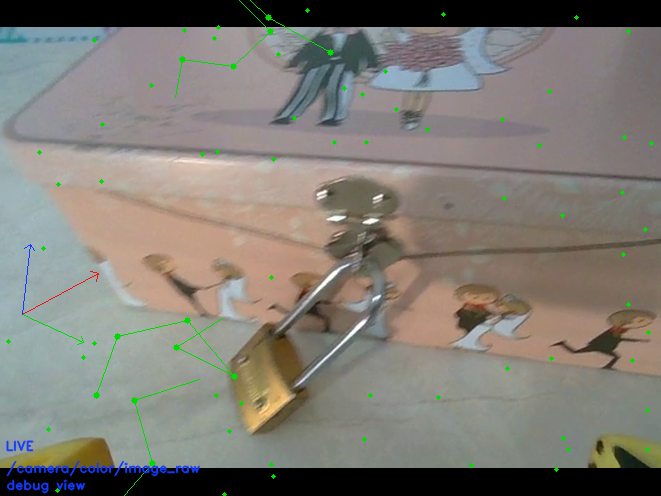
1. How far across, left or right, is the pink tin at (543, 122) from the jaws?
Right 5 centimetres.
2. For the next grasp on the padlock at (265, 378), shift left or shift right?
Left.
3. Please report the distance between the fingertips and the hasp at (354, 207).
7 centimetres.
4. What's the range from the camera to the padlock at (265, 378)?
16 centimetres.
